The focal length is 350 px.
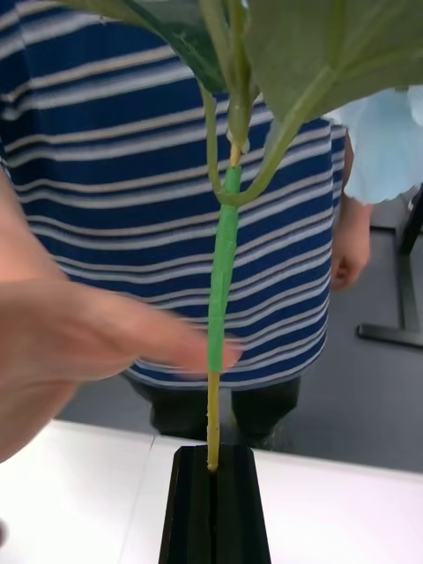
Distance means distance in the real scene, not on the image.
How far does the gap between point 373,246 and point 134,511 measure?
1.64 metres

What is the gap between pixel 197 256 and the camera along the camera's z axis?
33.6 centimetres

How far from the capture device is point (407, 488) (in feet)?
1.26

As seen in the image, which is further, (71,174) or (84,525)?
(84,525)

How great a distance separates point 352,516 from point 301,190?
35.1 cm

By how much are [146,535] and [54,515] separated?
11.5 cm

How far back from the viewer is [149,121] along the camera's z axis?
0.26 m

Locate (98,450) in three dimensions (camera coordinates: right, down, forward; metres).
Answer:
(-0.142, 0.219, 0.450)

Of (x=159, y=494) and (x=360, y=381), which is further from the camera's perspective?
(x=360, y=381)

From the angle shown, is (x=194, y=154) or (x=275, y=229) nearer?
(x=194, y=154)

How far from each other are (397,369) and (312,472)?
3.355 ft

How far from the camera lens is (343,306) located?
147.2 centimetres

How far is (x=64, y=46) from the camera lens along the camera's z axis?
247mm

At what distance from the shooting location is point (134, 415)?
4.063ft

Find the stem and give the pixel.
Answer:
(220, 290)

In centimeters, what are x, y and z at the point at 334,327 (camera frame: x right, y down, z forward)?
(51.8, 18.0, 140.5)

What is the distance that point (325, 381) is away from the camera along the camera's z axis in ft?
4.11

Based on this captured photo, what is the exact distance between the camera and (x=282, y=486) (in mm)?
400
